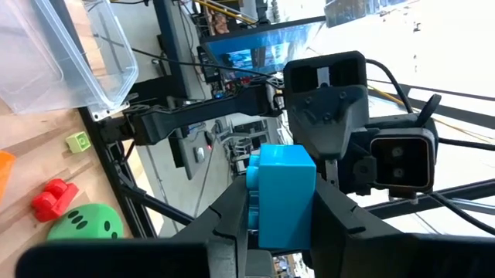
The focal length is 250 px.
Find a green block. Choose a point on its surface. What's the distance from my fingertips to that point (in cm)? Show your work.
Where the fingertips would meet: at (272, 185), depth ≈ 11.0 cm
Green block: at (78, 140), depth ≈ 47.5 cm
Ahead = object depth − fingertip depth = 47.5 − 11.0 = 36.5 cm
Right of the fingertips ≈ -33.7 cm
Down from the fingertips ≈ -2.1 cm
Distance = √(ahead² + right² + down²) = √(36.5² + (-33.7)² + (-2.1)²) = 49.7 cm
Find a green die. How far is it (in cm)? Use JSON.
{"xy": [91, 221], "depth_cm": 39.3}
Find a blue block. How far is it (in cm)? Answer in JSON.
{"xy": [282, 177], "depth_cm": 8.7}
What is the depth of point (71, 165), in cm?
47.1
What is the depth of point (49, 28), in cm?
30.7
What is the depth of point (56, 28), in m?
0.307
